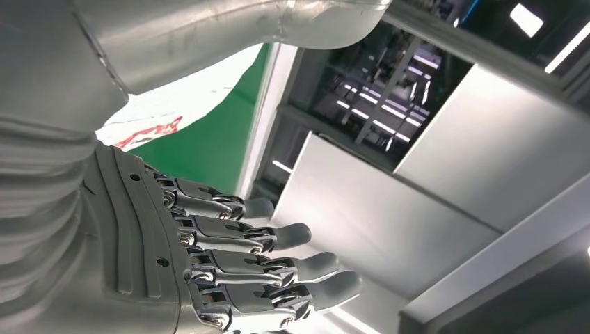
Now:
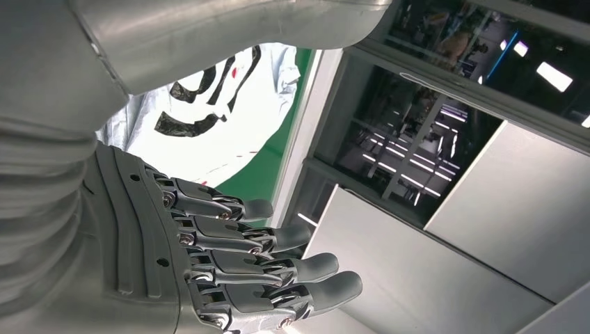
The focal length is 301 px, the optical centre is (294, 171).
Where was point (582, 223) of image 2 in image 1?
[533, 163]
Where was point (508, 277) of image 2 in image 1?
[465, 214]
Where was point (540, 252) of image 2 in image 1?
[494, 191]
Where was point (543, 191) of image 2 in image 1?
[503, 134]
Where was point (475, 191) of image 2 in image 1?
[442, 135]
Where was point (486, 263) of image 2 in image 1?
[448, 202]
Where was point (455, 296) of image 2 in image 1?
[418, 233]
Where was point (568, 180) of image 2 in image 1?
[525, 124]
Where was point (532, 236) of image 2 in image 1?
[489, 176]
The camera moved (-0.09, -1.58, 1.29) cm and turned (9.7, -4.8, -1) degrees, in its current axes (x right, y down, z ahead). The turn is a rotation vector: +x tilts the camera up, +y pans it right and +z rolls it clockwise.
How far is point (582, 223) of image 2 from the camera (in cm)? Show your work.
In image 1: (533, 163)
Lens distortion: small
With the camera's turn undone = (533, 163) rotated by (-9.7, 4.8, 1) degrees = (580, 220)
Shift in y = 220 - 223 = -3 px, too small to triangulate
Estimated depth ~ 178.1 cm
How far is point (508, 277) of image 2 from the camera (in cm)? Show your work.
In image 1: (465, 214)
Lens distortion: small
With the camera's turn undone = (465, 214) rotated by (-9.7, 4.8, 1) degrees = (507, 275)
Shift in y = 275 - 277 = -2 px, too small to triangulate
Estimated depth ~ 203.4 cm
